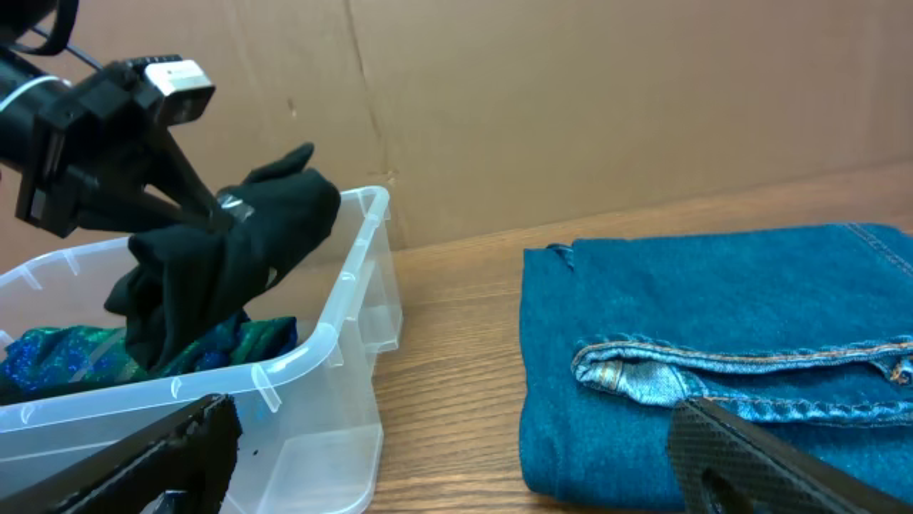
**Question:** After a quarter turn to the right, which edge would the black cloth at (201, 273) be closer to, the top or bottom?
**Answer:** top

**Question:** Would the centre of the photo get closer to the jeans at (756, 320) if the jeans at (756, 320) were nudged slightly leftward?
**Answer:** yes

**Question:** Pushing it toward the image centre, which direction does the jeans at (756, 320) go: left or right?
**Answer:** left

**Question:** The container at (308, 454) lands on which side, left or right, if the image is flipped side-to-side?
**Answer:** right

